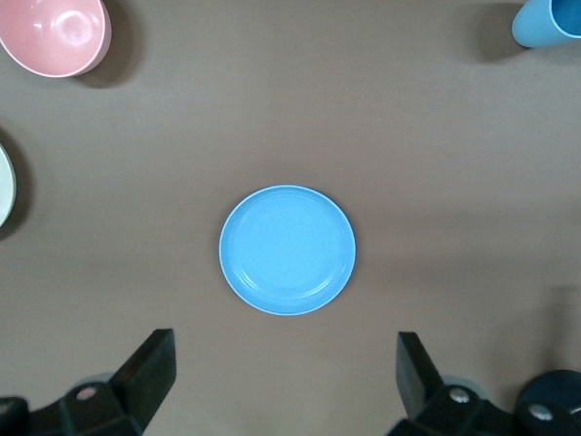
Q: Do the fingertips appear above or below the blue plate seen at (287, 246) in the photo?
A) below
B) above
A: A
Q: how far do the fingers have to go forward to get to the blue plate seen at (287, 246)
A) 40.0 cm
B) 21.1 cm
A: A
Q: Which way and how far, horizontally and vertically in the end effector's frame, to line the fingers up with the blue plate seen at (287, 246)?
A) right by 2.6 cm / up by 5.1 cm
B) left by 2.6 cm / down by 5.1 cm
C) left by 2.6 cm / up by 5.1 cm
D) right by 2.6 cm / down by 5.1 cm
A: B
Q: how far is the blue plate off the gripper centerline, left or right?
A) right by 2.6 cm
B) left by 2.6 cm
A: B
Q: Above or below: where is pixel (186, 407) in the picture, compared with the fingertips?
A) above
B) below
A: B
